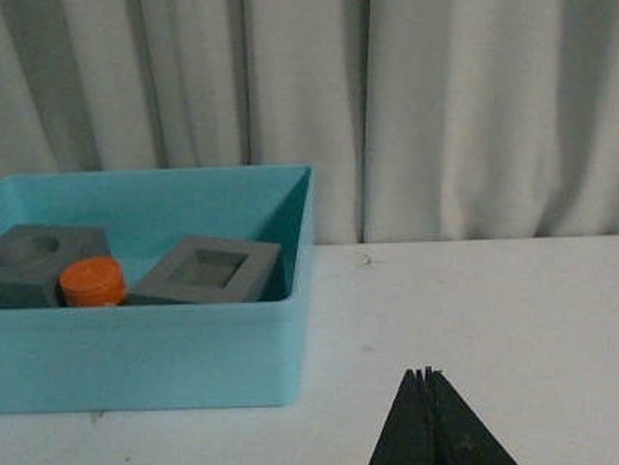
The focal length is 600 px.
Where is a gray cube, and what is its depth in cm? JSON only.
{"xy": [206, 269], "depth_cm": 48.6}
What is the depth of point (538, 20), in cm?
53.9
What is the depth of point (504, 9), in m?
0.532
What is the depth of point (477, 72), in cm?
55.7
